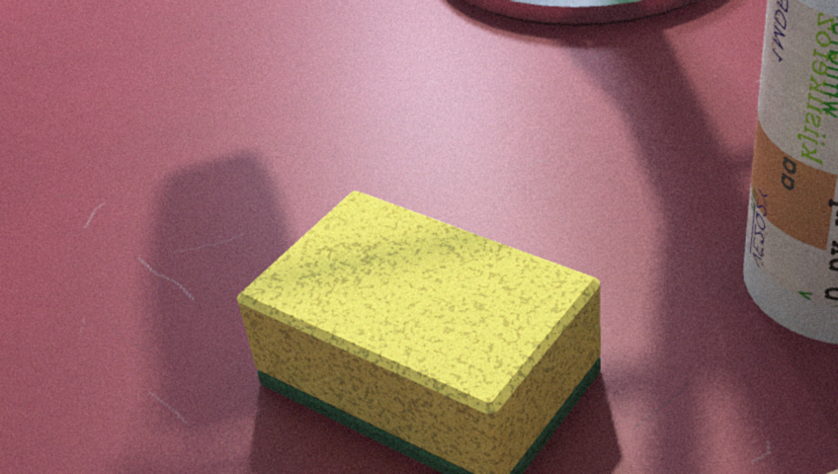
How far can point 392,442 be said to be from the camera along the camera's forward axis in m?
0.345

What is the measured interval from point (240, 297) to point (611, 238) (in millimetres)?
131

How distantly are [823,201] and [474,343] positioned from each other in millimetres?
103

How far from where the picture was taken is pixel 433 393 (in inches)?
12.49

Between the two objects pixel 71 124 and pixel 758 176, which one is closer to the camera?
pixel 758 176

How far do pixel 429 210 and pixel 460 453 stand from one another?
0.406 ft

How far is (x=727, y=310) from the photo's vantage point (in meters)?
0.377

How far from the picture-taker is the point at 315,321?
33.8 cm

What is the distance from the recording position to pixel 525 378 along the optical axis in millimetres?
316

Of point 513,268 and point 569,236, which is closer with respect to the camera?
point 513,268

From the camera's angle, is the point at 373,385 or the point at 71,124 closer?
the point at 373,385

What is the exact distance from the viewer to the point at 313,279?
1.152ft

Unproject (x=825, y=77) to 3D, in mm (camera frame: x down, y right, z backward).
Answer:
(-41, 103, -310)

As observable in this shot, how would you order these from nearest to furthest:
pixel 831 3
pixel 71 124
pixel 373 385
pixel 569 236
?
pixel 831 3 < pixel 373 385 < pixel 569 236 < pixel 71 124

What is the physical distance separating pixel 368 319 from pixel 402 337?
1.3cm

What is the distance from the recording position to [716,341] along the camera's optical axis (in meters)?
0.368

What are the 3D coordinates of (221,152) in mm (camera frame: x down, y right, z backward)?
(-33, -76, -471)

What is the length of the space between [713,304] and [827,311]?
37 mm

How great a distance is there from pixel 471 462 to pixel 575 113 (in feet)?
0.601

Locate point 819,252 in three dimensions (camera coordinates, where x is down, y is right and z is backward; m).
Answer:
(0.004, 0.113, -0.343)

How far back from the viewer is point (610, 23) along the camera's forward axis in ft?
1.679

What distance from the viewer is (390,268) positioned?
352mm

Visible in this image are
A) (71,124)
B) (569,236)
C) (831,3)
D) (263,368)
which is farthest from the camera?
(71,124)
